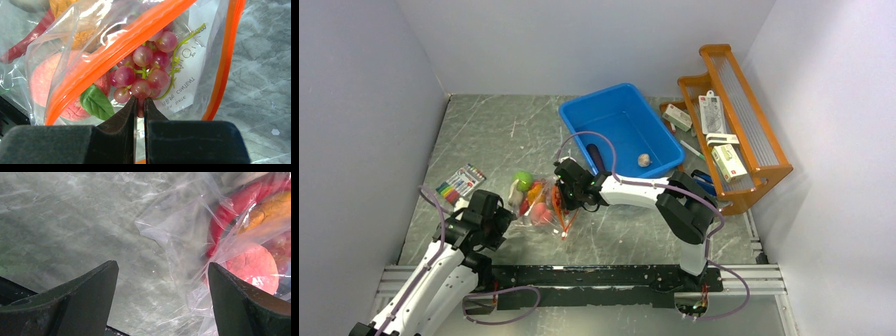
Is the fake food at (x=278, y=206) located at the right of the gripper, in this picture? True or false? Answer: True
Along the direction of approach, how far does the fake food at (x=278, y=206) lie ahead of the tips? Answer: 2.7 in
